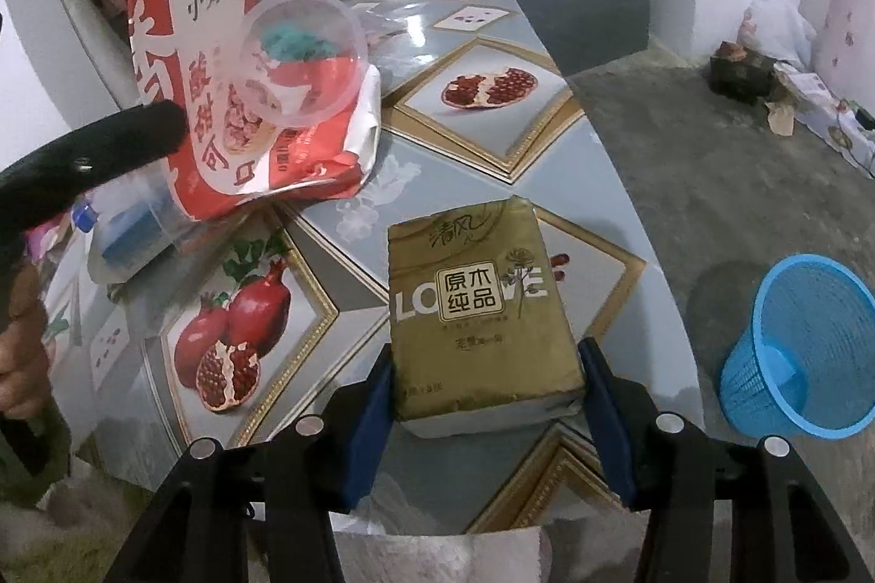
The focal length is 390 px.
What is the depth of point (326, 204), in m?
0.194
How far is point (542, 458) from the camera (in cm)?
11.1
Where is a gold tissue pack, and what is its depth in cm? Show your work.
Position in the image: (478, 307)
Edge pixels: (391, 336), (561, 302)
Size in the image = sqrt((561 - 391)^2 + (336 - 302)^2) = 173 px
True size: about 5.0 cm
Depth = focal length * true size / size in the image = 390 * 5.0 / 173 = 11.3 cm
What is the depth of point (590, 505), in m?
0.104
